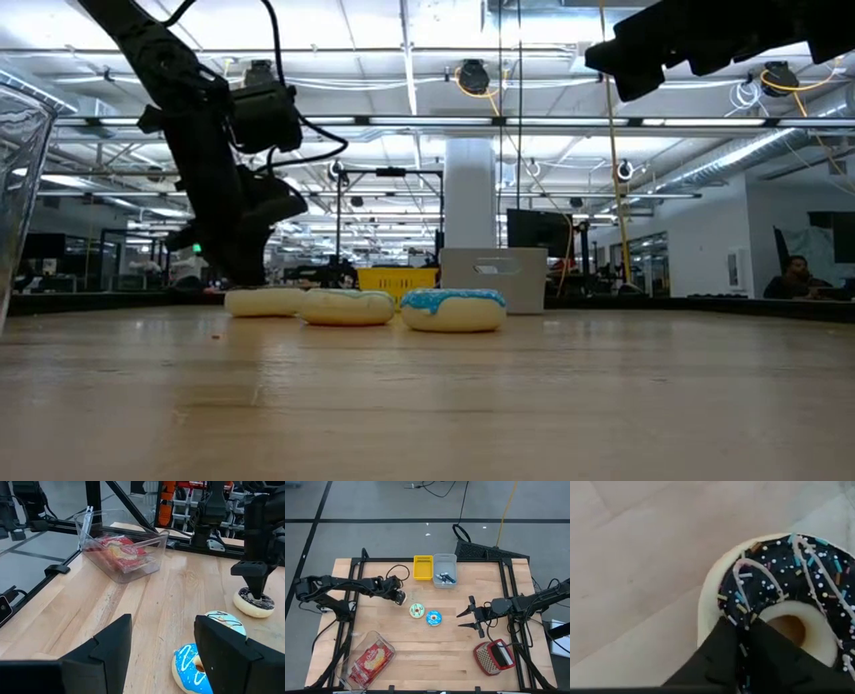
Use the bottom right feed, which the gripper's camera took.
How far away from the viewer does the spot at (763,667) sit, in cm? Digits only.
7.9
At what distance from the camera does the chocolate doughnut near (804,614) appear, in cm? Digits only.
10.2
Distance of the spot at (616,648) from the lens, in cm? Digits only.
12.2
More than 20 centimetres between the camera and the spot at (852,566)? Return a boolean.
false
What distance separates the spot at (792,610) from the chocolate doughnut near (804,614), in cm? Digits only.
0.5
